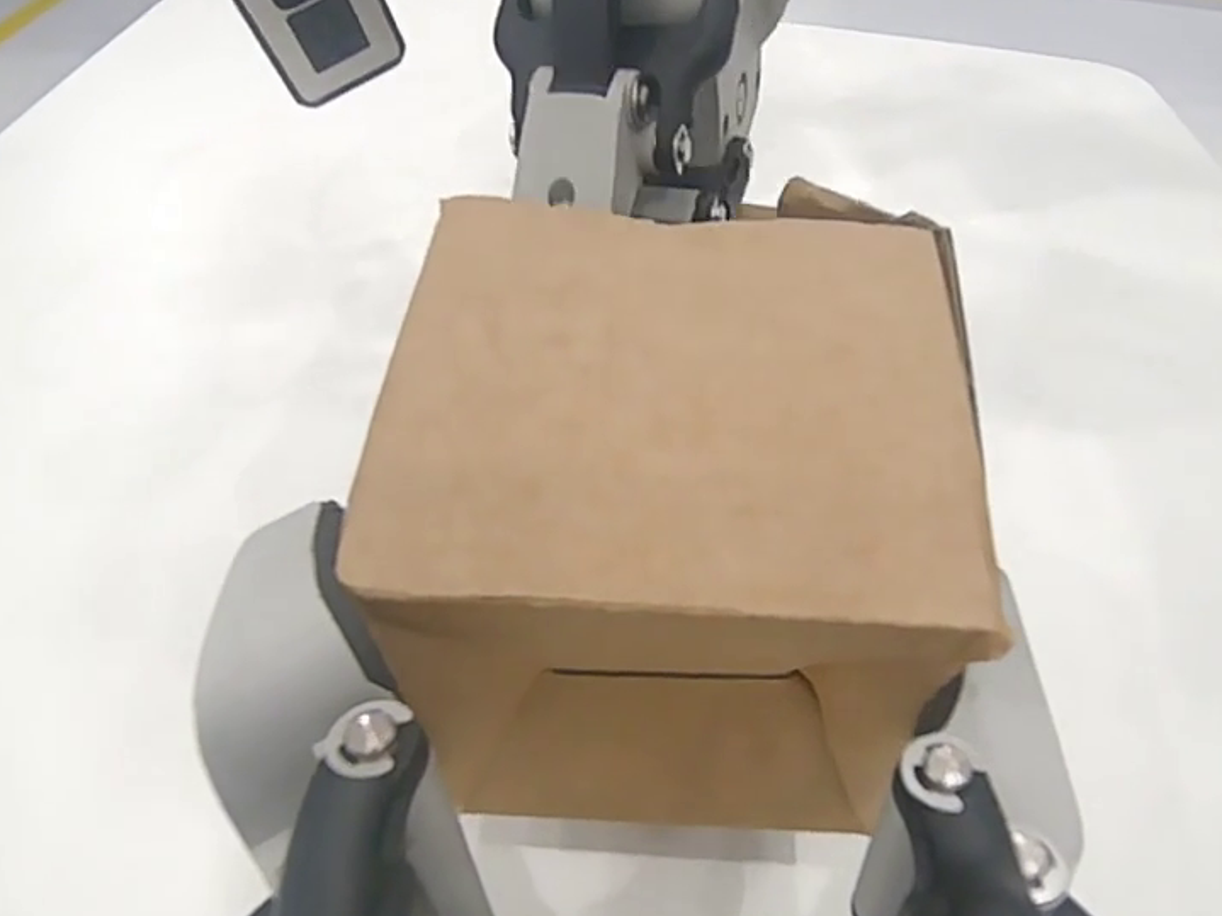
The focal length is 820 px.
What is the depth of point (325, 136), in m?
0.363
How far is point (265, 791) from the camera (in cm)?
8.5
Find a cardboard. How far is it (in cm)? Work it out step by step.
Location: (665, 554)
Edges: (345, 527), (984, 501)
Apparent size = sqrt((984 - 345)^2 + (527 - 501)^2) = 640 px
Physical size: about 7.8 cm
Distance = focal length * physical size / apparent size = 820 * 7.8 / 640 = 10.0 cm
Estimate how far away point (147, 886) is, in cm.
16.4
